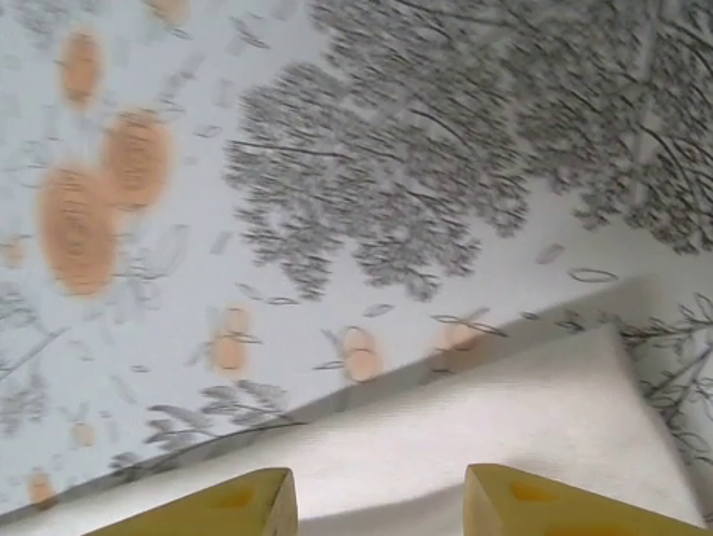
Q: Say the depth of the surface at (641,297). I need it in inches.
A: 4.7
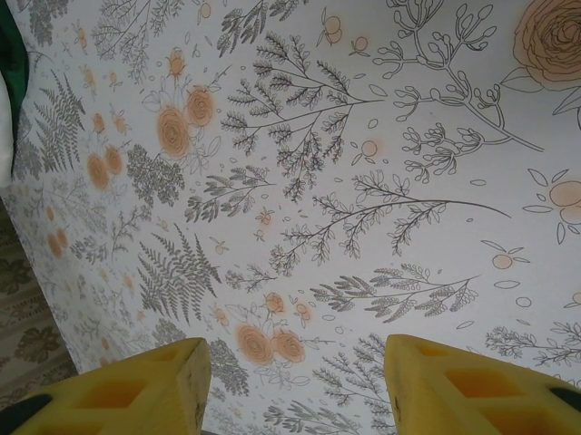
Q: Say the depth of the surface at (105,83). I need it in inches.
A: 12.9
